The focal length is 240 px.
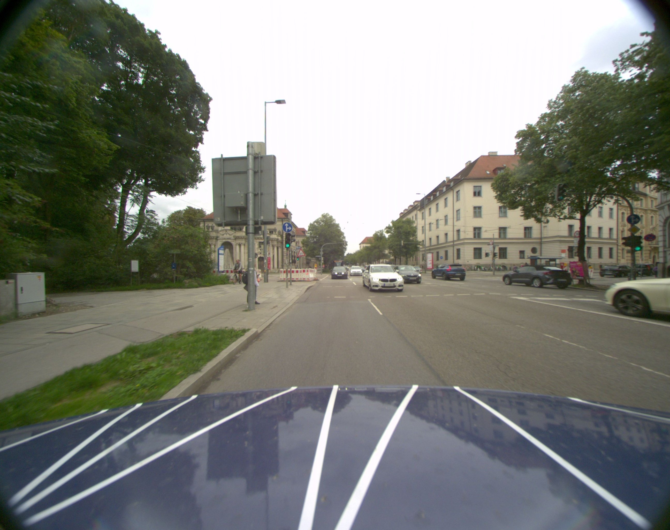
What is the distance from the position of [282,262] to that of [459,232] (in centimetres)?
3949

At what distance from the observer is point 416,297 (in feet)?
36.1

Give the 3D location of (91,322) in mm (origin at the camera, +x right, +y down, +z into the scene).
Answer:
(-6710, 1501, 6444)

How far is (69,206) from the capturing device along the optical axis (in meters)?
20.2

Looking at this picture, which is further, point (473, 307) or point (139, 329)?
point (473, 307)

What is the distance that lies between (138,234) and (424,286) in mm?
20455

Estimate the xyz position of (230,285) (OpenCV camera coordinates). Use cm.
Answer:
(-751, 130, 1674)

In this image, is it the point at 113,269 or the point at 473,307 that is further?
the point at 113,269

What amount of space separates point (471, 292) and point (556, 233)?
155 feet

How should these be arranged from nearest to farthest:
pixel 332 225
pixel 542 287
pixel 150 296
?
pixel 150 296 → pixel 542 287 → pixel 332 225

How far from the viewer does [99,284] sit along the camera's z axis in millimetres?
14399

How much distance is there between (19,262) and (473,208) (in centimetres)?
5525

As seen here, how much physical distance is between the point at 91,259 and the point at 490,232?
5672 cm

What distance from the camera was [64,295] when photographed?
13.3 metres

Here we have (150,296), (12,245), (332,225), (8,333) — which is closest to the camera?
(8,333)

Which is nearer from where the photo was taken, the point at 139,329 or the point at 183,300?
the point at 139,329

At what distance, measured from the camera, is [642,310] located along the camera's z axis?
18.5 feet

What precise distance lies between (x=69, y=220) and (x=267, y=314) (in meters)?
24.6

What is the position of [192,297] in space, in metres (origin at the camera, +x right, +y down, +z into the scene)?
(-6.73, 1.41, 11.02)

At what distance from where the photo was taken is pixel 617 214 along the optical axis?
50.3 metres

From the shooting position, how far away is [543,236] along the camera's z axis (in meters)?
46.3

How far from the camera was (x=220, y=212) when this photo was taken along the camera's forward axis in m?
7.94

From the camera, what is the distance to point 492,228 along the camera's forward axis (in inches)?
1840
